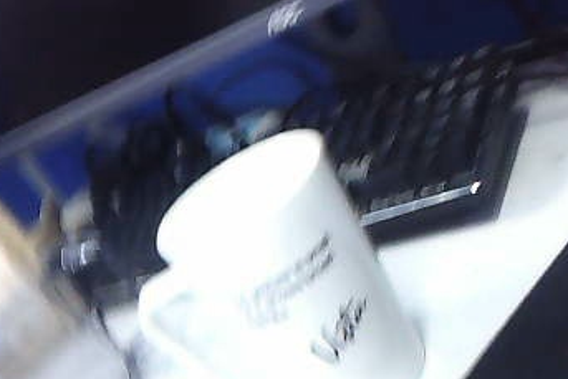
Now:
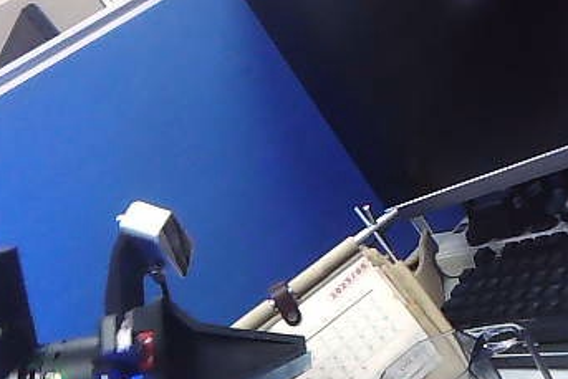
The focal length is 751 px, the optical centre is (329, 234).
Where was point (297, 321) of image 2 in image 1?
out of view
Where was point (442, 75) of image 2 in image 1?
out of view
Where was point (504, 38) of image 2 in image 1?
out of view
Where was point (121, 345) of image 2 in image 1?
out of view
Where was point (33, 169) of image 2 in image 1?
out of view
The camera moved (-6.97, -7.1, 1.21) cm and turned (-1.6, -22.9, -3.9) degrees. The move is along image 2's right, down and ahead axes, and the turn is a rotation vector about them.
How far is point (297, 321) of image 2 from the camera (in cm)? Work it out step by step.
In image 1: out of view, so can't triangulate
Estimated depth ≈ 63.7 cm
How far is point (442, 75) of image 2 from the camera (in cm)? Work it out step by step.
In image 1: out of view, so can't triangulate
Estimated depth ≈ 55.9 cm
